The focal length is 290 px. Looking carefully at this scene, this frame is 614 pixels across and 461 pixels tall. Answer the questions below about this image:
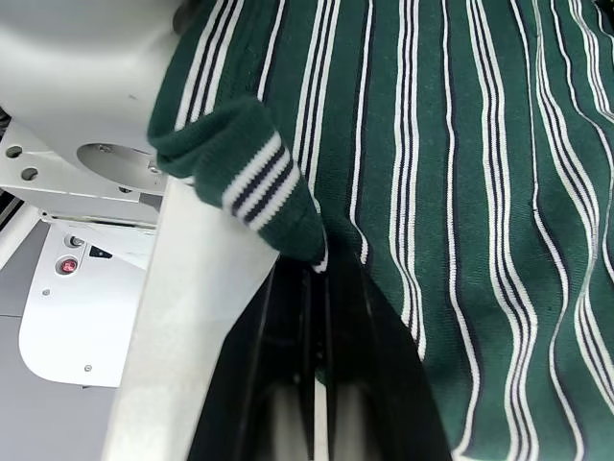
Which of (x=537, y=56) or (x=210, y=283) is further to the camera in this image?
(x=537, y=56)

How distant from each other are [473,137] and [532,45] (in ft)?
0.270

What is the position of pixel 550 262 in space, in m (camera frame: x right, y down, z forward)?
(0.098, 0.007, 0.117)

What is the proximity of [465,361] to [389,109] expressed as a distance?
105 millimetres

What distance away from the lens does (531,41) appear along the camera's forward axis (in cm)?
15.8

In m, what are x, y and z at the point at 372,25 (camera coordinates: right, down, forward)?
(0.030, -0.101, 0.135)

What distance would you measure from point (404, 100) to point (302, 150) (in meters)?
0.056

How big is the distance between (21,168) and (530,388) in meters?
0.332

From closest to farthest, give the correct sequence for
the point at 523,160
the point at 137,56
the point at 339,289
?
the point at 339,289, the point at 137,56, the point at 523,160

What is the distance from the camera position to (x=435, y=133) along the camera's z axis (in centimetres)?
12.8

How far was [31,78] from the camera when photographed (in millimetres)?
101

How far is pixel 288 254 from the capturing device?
0.252ft

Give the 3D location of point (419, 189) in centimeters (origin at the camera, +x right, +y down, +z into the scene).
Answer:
(4.5, -2.2, 11.8)

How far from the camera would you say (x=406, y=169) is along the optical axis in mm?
119

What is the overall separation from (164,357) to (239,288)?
0.113 ft

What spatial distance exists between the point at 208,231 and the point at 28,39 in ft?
0.277

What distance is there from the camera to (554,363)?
11.2 cm

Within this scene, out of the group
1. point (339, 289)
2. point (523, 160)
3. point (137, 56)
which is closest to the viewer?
point (339, 289)

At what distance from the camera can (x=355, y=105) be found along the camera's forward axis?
122 millimetres

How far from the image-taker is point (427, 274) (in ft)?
0.360

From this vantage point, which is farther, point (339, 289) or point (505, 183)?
point (505, 183)

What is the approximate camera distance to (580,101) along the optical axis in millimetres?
150
